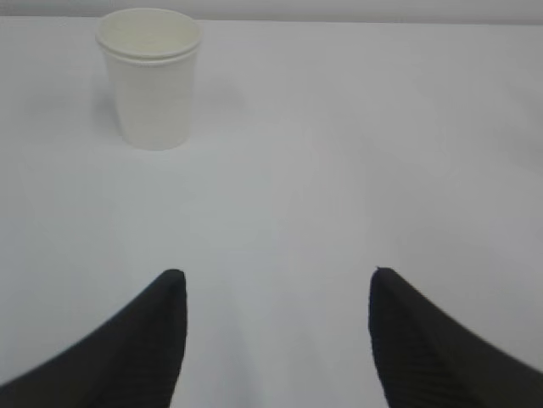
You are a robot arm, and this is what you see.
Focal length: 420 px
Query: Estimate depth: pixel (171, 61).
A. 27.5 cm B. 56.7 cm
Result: A
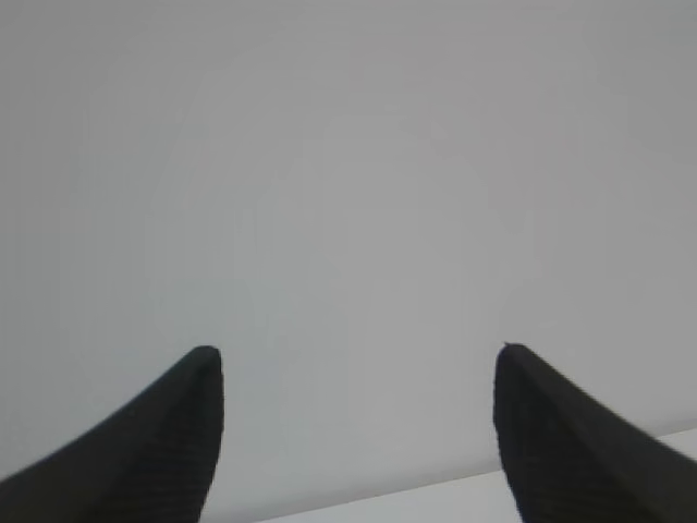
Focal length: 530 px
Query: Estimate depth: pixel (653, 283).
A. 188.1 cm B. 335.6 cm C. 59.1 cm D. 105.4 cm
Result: C
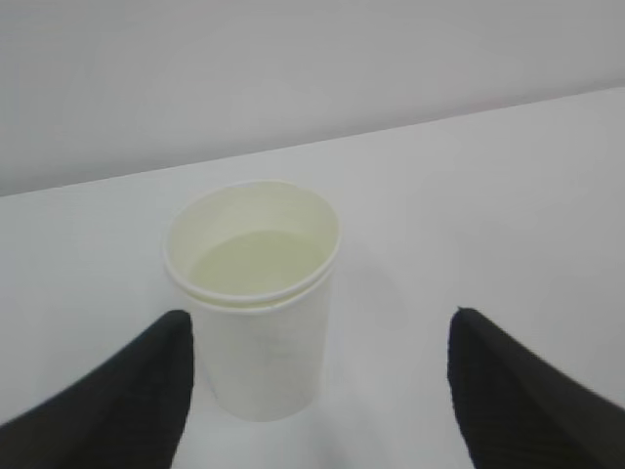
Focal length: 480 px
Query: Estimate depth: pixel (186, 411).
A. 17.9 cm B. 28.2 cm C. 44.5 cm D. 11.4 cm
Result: D
